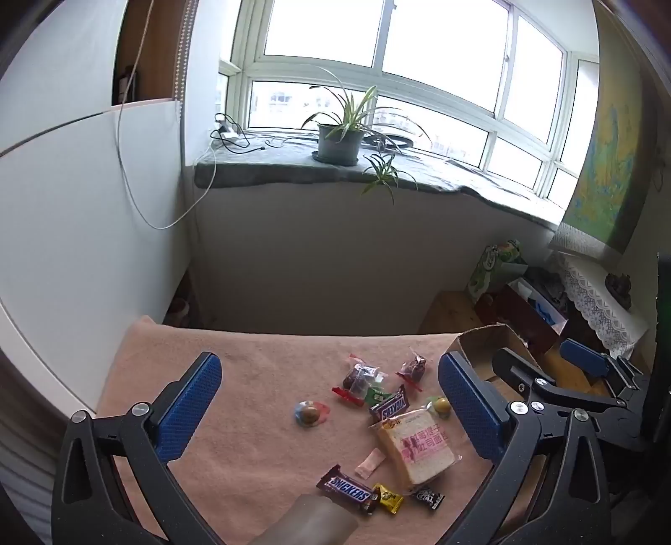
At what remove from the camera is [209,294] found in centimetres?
90.9

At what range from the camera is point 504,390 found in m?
0.386

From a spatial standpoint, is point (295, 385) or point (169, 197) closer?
point (295, 385)

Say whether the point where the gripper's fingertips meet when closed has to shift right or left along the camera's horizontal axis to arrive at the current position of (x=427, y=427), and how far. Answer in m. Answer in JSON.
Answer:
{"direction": "right", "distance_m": 0.138}

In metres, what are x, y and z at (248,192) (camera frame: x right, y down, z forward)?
(-0.237, -0.250, 0.692)

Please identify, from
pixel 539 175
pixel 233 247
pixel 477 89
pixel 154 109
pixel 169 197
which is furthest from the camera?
pixel 539 175

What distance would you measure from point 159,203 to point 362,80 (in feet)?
4.006

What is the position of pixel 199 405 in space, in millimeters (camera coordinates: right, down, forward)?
(-55, 53, 89)

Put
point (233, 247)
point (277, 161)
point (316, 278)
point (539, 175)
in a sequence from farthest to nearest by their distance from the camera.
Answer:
point (539, 175), point (316, 278), point (233, 247), point (277, 161)

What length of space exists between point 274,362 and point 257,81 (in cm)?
141.8

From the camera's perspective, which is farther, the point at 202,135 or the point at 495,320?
the point at 495,320

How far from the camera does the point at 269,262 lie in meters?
0.851

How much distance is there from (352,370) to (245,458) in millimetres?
226

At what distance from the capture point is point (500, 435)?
0.193ft

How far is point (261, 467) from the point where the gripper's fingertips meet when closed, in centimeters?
26.8

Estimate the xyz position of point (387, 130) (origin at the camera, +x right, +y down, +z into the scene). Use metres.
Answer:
(0.304, -0.785, 1.185)

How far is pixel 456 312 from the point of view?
95.9 cm

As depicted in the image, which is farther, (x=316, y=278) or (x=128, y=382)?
(x=316, y=278)

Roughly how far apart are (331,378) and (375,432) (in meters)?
0.115

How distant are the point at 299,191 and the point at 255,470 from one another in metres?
0.677

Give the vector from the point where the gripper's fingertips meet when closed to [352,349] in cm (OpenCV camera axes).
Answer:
(4.1, 9.3, 31.9)

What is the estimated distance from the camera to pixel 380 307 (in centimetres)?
105.8

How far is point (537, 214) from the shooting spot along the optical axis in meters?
0.882

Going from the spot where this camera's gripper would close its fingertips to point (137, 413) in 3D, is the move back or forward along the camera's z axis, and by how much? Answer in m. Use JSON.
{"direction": "back", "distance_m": 0.069}

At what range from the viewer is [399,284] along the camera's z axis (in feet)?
3.254

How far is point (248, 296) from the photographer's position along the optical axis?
93.4 cm

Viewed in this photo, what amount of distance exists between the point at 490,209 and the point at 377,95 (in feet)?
3.037
